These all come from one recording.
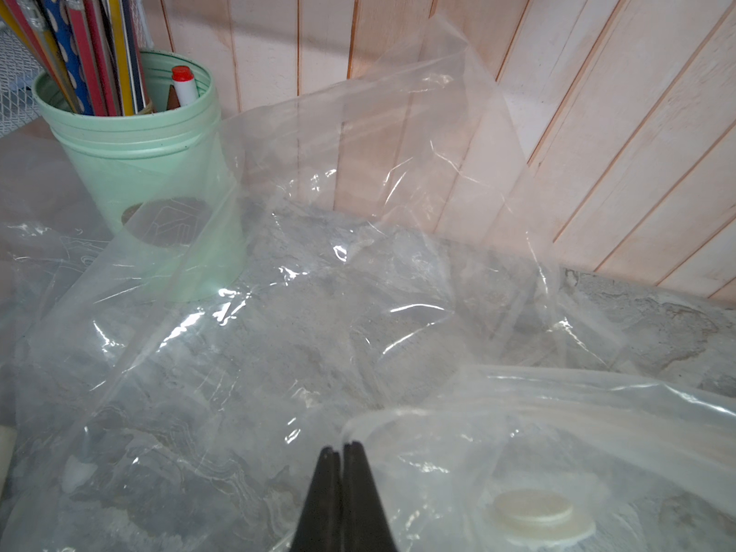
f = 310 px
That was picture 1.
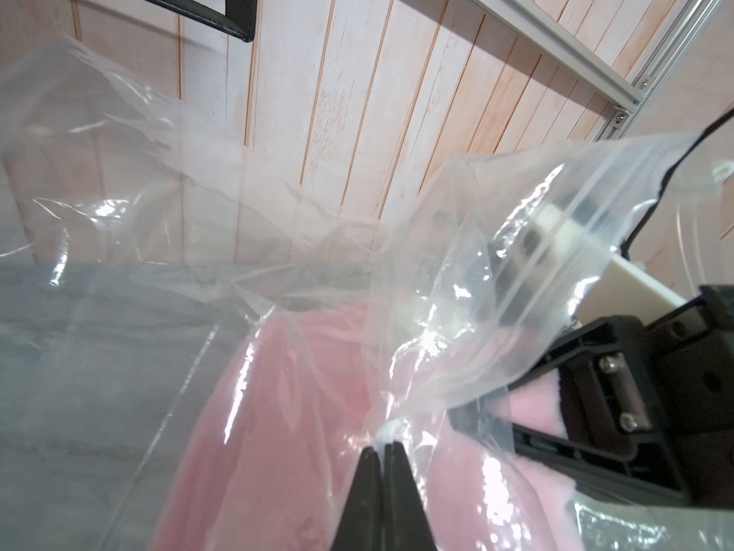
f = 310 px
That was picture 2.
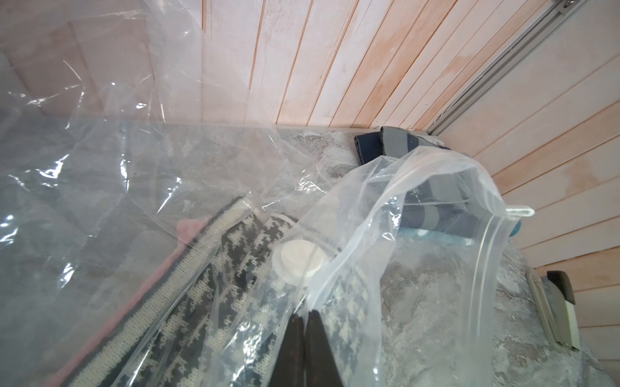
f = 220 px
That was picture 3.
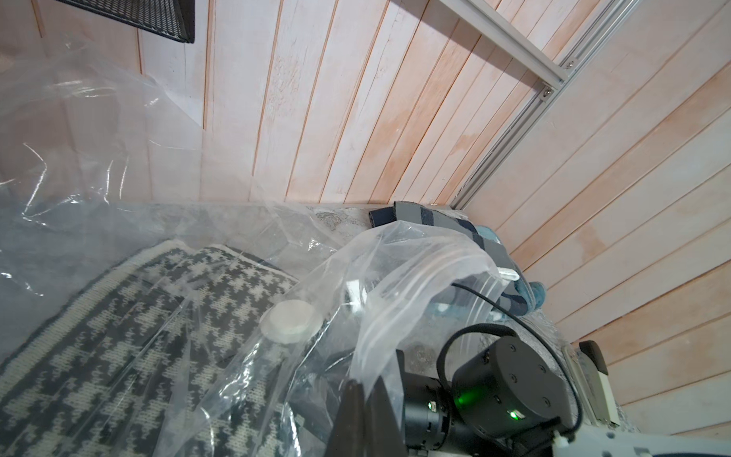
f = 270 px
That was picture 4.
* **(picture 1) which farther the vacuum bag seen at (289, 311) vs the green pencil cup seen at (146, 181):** the vacuum bag
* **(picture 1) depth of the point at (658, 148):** 31 cm
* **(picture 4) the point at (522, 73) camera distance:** 59 cm
